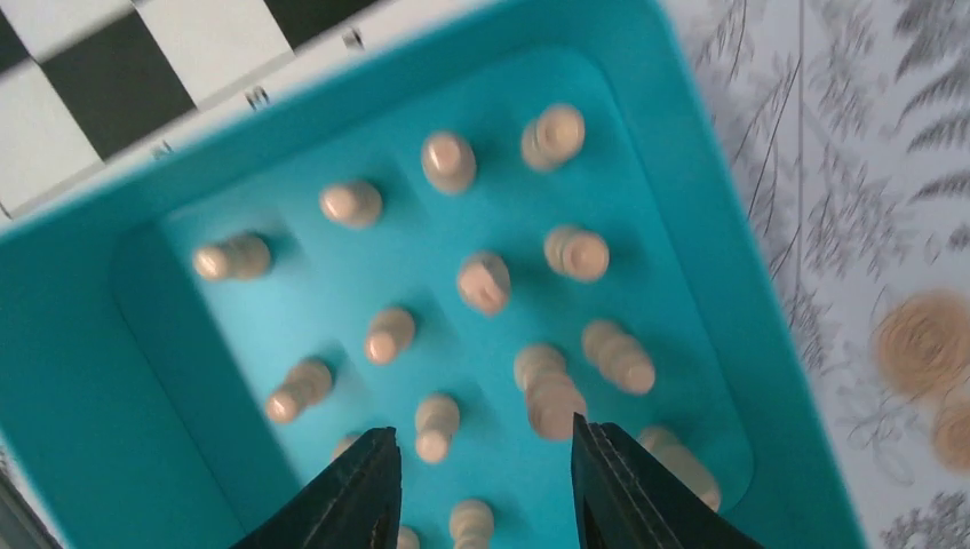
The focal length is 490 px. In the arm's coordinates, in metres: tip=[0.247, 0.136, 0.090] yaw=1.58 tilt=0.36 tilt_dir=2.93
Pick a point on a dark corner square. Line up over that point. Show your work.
Dark corner square: at (112, 79)
Spot straight below the gripper: (481, 354)
Error right in the picture ≈ -0.119 m
Error up in the picture ≈ 0.095 m
Picture right, in the arm's axes = (cos(yaw), sin(yaw)) = (cos(1.58), sin(1.58)) = (-0.009, 1.000)
Picture up, in the arm's axes = (-sin(yaw), cos(yaw)) = (-1.000, -0.009)
Move = error right × picture right + error up × picture up = -0.119 × (-0.009, 1.000) + 0.095 × (-1.000, -0.009) = (-0.094, -0.120) m
New position = tip + move = (0.247, 0.136) + (-0.094, -0.120) = (0.153, 0.016) m
Length of the move = √((-0.094)² + (-0.120)²) = 0.152 m
Lined up before the move (within 0.02 m)? 0.152 ≥ 0.02, so no
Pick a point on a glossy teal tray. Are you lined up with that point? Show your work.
Glossy teal tray: at (150, 355)
Spot straight below the gripper: (481, 354)
Error right in the picture ≈ -0.116 m
Error up in the picture ≈ 0.003 m
Picture right, in the arm's axes = (cos(yaw), sin(yaw)) = (cos(1.58), sin(1.58)) = (-0.009, 1.000)
Picture up, in the arm's axes = (-sin(yaw), cos(yaw)) = (-1.000, -0.009)
Move = error right × picture right + error up × picture up = -0.116 × (-0.009, 1.000) + 0.003 × (-1.000, -0.009) = (-0.002, -0.116) m
New position = tip + move = (0.247, 0.136) + (-0.002, -0.116) = (0.245, 0.020) m
Length of the move = √((-0.002)² + (-0.116)²) = 0.116 m
Lined up (within 0.02 m)? 0.116 ≥ 0.02, so no
